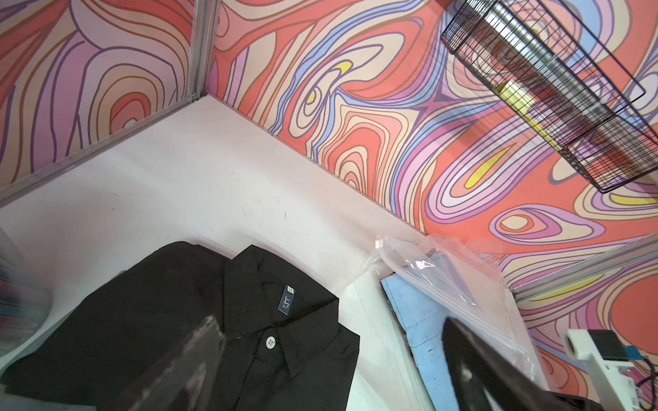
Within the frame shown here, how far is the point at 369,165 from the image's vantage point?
2.176ft

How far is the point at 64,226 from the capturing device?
0.297 m

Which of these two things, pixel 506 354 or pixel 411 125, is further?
pixel 411 125

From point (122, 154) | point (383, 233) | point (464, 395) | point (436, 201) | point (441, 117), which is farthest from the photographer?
point (436, 201)

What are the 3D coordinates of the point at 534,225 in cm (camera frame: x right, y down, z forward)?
(59.5, 6.3, 66.8)

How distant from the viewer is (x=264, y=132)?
2.040 ft

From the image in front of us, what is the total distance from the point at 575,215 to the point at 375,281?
59.4 centimetres

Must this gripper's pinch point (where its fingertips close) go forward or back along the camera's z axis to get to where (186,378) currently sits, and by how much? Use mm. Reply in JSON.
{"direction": "back", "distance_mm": 18}

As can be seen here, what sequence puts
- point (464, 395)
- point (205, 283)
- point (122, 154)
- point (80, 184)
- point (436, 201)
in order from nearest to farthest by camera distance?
point (464, 395), point (205, 283), point (80, 184), point (122, 154), point (436, 201)

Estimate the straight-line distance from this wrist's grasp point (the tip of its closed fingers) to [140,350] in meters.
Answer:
0.225

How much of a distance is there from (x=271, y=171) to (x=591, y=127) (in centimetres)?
68.8

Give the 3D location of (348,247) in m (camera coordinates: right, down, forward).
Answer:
(0.040, 0.097, 0.529)

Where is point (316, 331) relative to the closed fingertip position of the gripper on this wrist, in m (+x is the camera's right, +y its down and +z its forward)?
(-0.019, 0.109, 0.208)

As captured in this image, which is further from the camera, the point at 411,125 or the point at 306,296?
the point at 411,125

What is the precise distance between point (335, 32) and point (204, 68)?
33.9 centimetres

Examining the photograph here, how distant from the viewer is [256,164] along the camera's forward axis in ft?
1.765

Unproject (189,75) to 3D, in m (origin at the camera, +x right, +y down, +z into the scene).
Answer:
(-0.352, -0.297, 0.571)

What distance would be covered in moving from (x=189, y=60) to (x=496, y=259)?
1.043m

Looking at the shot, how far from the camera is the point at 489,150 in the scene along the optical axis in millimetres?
578

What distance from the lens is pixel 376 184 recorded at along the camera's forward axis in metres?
0.694

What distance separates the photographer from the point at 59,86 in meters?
0.327

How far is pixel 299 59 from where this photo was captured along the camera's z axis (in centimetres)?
53.9

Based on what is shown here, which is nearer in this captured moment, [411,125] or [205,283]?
[205,283]

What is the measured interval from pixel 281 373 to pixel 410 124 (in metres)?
0.547

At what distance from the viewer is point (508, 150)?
56.7 cm

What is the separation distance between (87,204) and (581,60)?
875 mm

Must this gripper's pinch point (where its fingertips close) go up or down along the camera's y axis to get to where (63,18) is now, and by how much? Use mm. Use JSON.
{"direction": "up", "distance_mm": 272}
